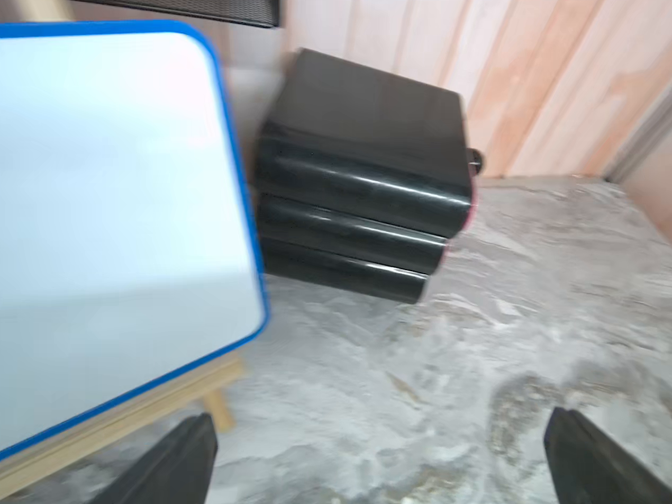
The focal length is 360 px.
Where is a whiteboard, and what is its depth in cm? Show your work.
Pixel: (70, 255)
Edges: (65, 23), (74, 423)
Span in the image = sqrt((74 - 65)^2 + (423 - 23)^2) = 400 px
True span: about 19.8 cm
Distance from the camera = focal length * true span / span in the image = 360 * 19.8 / 400 = 17.8 cm
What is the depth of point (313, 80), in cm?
36.0
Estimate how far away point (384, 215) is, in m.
0.327
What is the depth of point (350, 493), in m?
0.305
